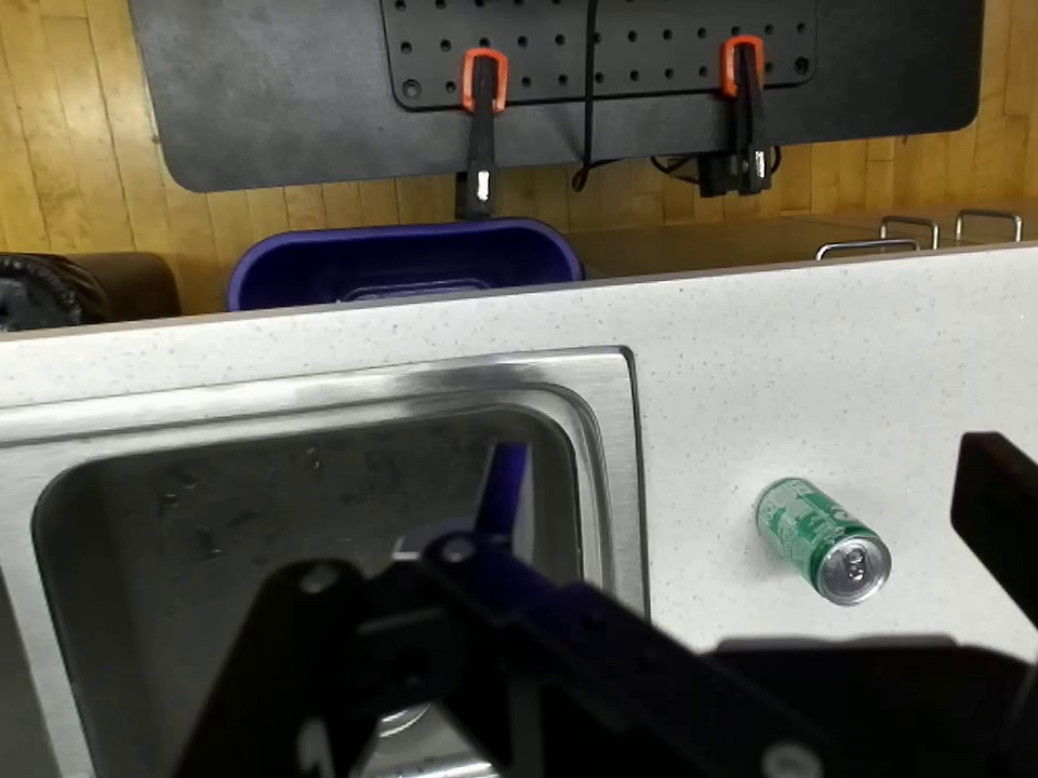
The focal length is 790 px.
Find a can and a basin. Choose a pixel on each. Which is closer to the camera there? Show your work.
Can: at (811, 531), depth ≈ 54.9 cm
Basin: at (143, 498), depth ≈ 63.5 cm
Depths: 54.9 < 63.5
Closer to the camera: can
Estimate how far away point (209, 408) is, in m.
0.506
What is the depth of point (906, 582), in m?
0.674
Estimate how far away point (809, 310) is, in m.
0.590
